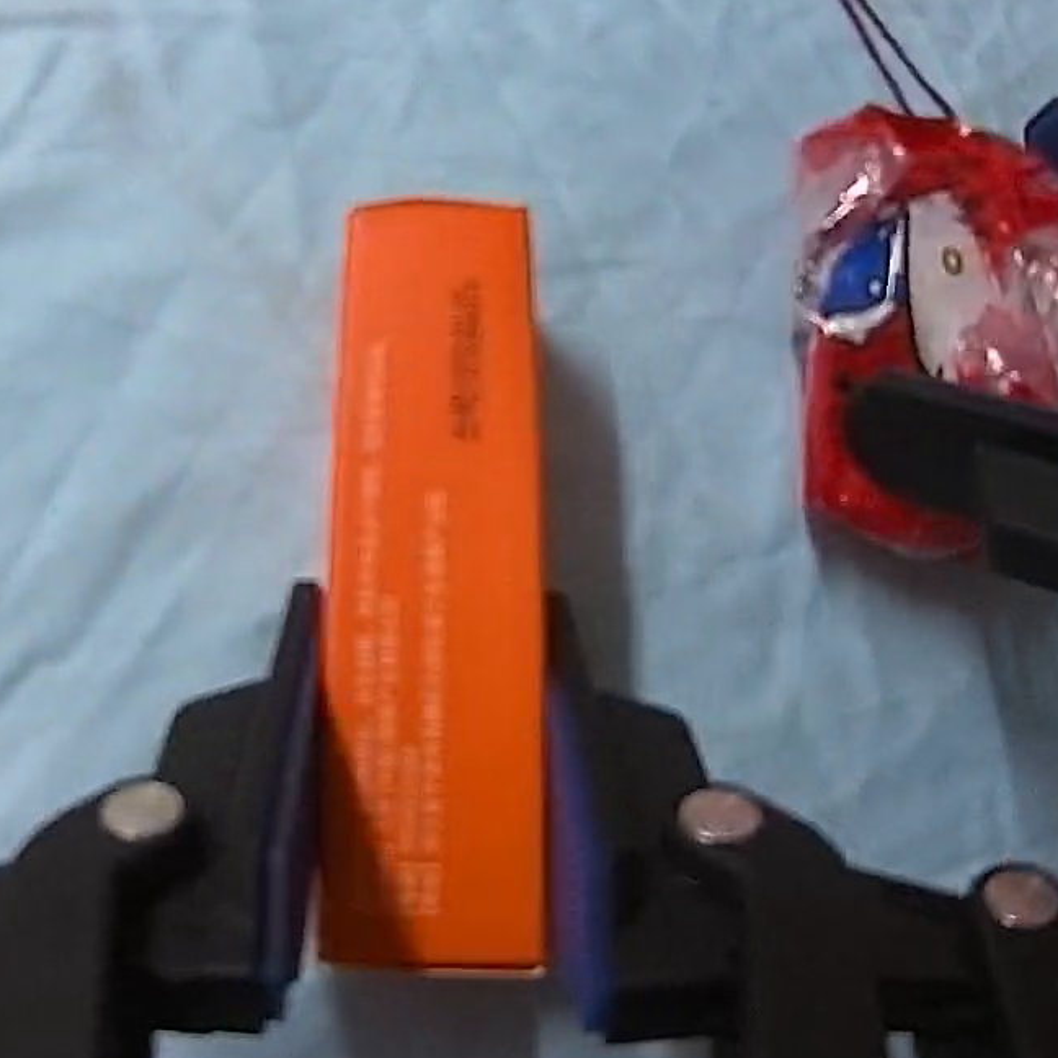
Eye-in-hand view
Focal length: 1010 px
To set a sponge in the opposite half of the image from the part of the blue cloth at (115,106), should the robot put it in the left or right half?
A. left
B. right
B. right
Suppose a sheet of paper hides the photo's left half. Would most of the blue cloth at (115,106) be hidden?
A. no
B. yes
B. yes
